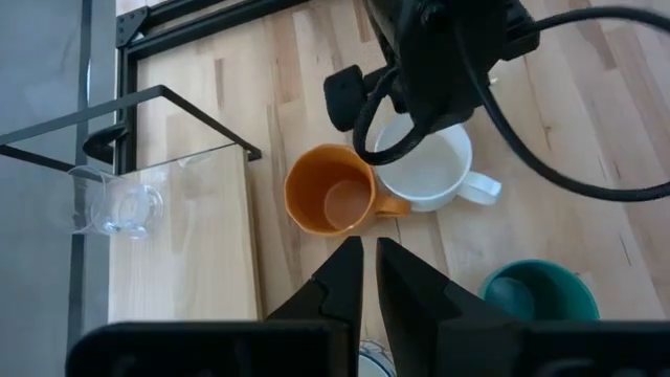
the wooden shelf at (188, 261) distance from viewpoint	39 cm
closest to lens, the spot at (117, 82) or the spot at (130, 289)	the spot at (130, 289)
the spot at (271, 135) depth estimate	45 cm
distance from the spot at (517, 161) to the wooden shelf at (188, 261)	39 cm
Euclidean distance the spot at (271, 135) to the spot at (227, 60)	15 cm
distance from camera to the spot at (219, 226)	39 cm
3D dist the spot at (117, 82) to the spot at (219, 226)	33 cm
depth reading for the spot at (632, 127)	35 cm
